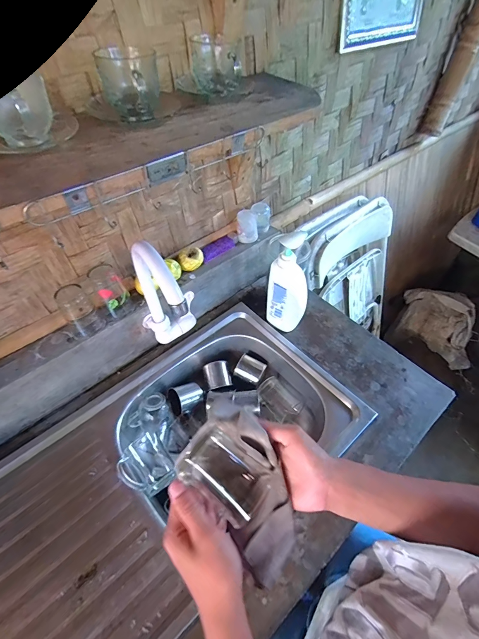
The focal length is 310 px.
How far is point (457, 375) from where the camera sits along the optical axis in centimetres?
160.1

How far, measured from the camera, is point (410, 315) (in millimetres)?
1628

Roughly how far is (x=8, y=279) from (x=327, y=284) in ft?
2.715

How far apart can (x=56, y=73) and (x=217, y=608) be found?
0.681 meters

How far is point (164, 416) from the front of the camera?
663 millimetres

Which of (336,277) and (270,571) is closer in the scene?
(270,571)

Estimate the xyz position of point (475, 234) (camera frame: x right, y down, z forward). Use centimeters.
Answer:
(104.2, -37.6, 138.3)

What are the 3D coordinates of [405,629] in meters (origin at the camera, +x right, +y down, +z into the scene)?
(0.145, 0.269, 0.272)

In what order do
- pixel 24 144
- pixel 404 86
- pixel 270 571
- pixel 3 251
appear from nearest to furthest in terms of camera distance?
pixel 270 571 → pixel 24 144 → pixel 3 251 → pixel 404 86

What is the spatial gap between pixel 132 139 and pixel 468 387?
1.843 m

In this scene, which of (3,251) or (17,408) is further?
(17,408)

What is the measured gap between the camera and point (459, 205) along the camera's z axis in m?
1.750

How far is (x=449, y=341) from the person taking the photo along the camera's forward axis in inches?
61.22

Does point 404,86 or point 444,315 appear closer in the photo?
point 404,86

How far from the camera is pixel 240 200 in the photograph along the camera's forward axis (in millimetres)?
778

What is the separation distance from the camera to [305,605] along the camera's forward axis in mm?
504

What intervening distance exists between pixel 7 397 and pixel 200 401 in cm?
36.8

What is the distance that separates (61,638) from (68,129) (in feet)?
2.248

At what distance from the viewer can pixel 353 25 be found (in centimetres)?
74.1

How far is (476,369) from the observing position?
160.1 centimetres

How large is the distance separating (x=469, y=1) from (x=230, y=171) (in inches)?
43.21

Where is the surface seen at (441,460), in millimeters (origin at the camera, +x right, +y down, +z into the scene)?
(849, 593, 1317)

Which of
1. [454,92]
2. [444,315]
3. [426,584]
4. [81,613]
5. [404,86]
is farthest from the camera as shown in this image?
[444,315]
